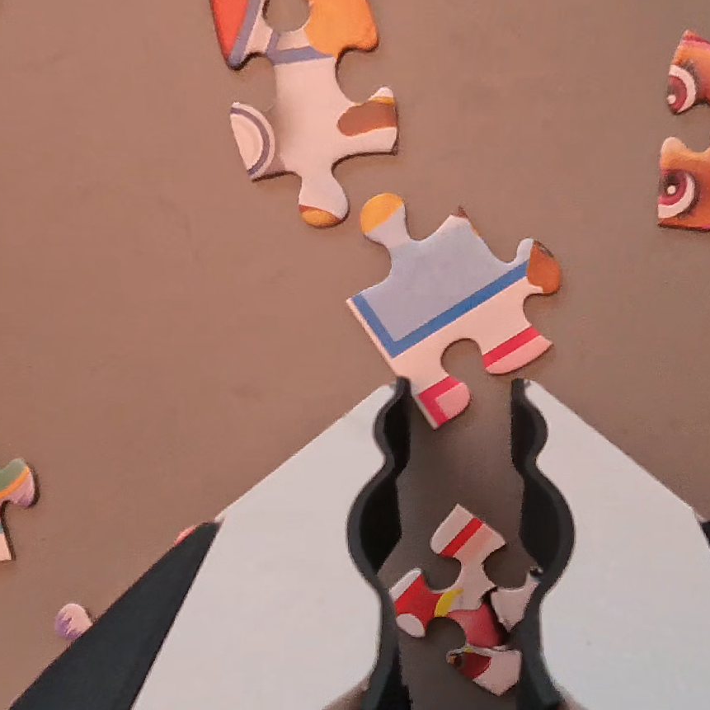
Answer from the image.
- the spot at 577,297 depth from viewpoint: 147 mm
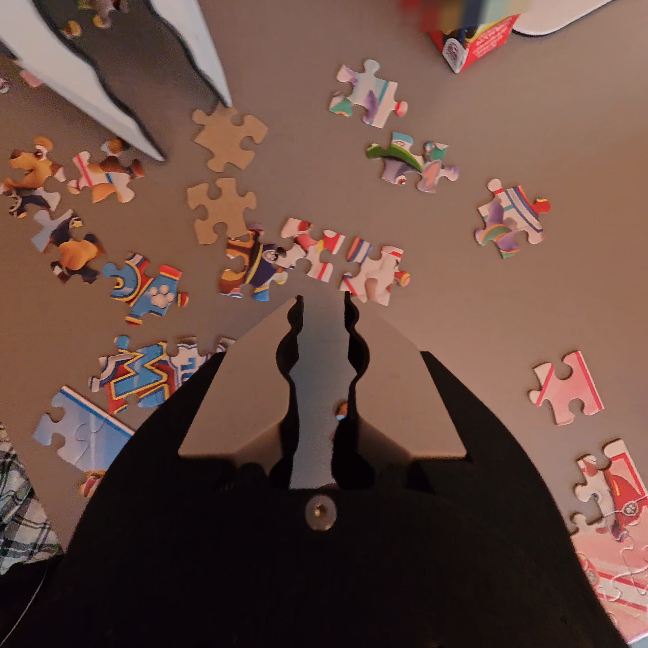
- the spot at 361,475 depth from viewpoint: 178 mm
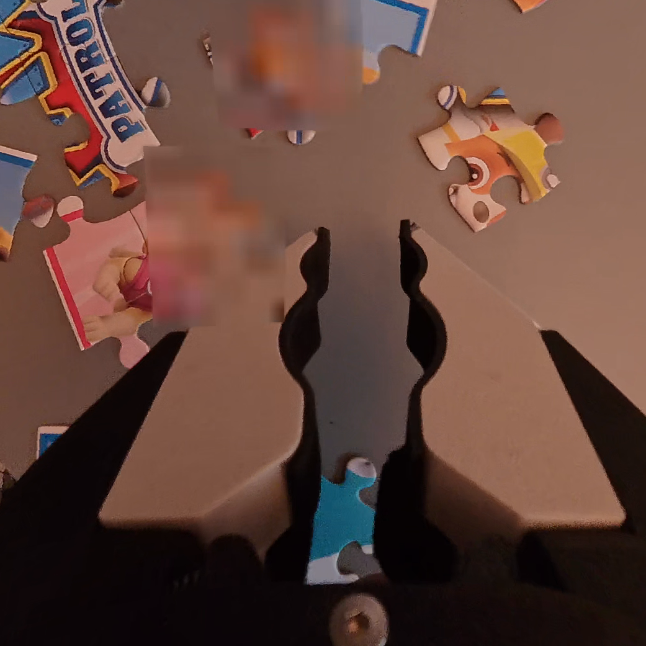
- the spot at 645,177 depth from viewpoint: 155 mm
